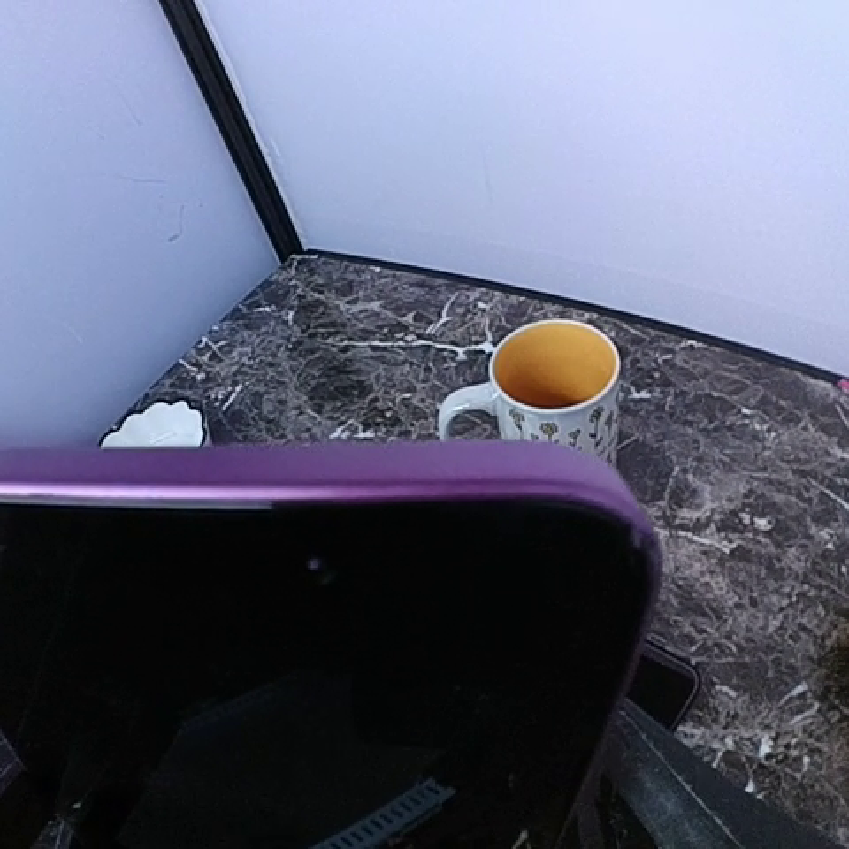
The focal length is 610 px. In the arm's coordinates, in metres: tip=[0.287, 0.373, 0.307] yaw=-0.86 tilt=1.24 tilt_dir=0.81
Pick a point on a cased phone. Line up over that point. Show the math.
Cased phone: at (317, 779)
Going straight down, the gripper lands at: (339, 734)
Gap right in the picture ~ 0.005 m, ignoring height (the point only appears left of the landing spot because of the viewpoint)
Gap up in the picture ~ -0.014 m
Picture right, in the arm's axes = (cos(yaw), sin(yaw)) = (cos(-0.86), sin(-0.86)) = (0.652, -0.758)
Picture up, in the arm's axes = (-sin(yaw), cos(yaw)) = (0.758, 0.652)
Move = gap right * picture right + gap up * picture up = 0.005 * (0.652, -0.758) + (-0.014) * (0.758, 0.652) = (-0.007, -0.013) m
Goal = tip + move = (0.287, 0.373) + (-0.007, -0.013) = (0.280, 0.360) m
Length of the move = sqrt((-0.007)**2 + (-0.013)**2) = 0.015 m
Lined up to begin with (within 0.02 m)? 0.015 < 0.02, so yes
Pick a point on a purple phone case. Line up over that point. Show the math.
Purple phone case: at (283, 473)
Going straight down, the gripper lands at: (339, 734)
Gap right in the picture ~ 0.015 m, ignoring height (the point only appears left of the landing spot because of the viewpoint)
Gap up in the picture ~ 0.003 m
Picture right, in the arm's axes = (cos(yaw), sin(yaw)) = (cos(-0.86), sin(-0.86)) = (0.652, -0.758)
Picture up, in the arm's axes = (-sin(yaw), cos(yaw)) = (0.758, 0.652)
Move = gap right * picture right + gap up * picture up = 0.015 * (0.652, -0.758) + 0.003 * (0.758, 0.652) = (0.012, -0.009) m
Goal = tip + move = (0.287, 0.373) + (0.012, -0.009) = (0.299, 0.364) m
Length of the move = sqrt(0.012**2 + (-0.009)**2) = 0.015 m
Lined up to begin with (within 0.02 m)? 0.015 < 0.02, so yes
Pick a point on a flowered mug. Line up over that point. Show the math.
Flowered mug: at (552, 382)
Going straight down, the gripper lands at: (339, 734)
Gap right in the picture ~ 0.097 m
Gap up in the picture ~ 0.291 m
Picture right, in the arm's axes = (cos(yaw), sin(yaw)) = (cos(-0.86), sin(-0.86)) = (0.652, -0.758)
Picture up, in the arm's axes = (-sin(yaw), cos(yaw)) = (0.758, 0.652)
Move = gap right * picture right + gap up * picture up = 0.097 * (0.652, -0.758) + 0.291 * (0.758, 0.652) = (0.284, 0.116) m
Goal = tip + move = (0.287, 0.373) + (0.284, 0.116) = (0.571, 0.489) m
Length of the move = sqrt(0.284**2 + 0.116**2) = 0.307 m
Lined up to begin with (within 0.02 m)? 0.307 >= 0.02, so no
